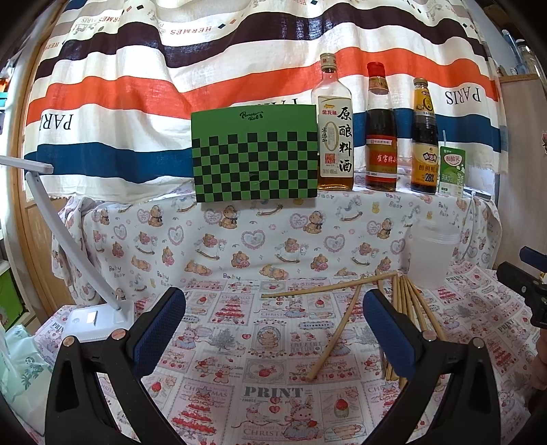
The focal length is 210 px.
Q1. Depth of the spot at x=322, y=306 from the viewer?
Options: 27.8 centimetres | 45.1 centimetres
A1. 27.8 centimetres

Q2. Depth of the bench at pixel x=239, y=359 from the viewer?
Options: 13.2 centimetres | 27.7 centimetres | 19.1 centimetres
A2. 19.1 centimetres

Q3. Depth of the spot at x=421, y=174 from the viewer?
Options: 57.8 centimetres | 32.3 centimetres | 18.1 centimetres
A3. 32.3 centimetres

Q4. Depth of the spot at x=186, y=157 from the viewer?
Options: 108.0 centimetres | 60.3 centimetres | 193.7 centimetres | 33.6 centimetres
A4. 33.6 centimetres

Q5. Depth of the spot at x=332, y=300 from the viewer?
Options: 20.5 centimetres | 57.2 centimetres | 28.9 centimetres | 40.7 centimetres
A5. 28.9 centimetres

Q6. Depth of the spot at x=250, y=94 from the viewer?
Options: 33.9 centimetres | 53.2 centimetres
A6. 33.9 centimetres

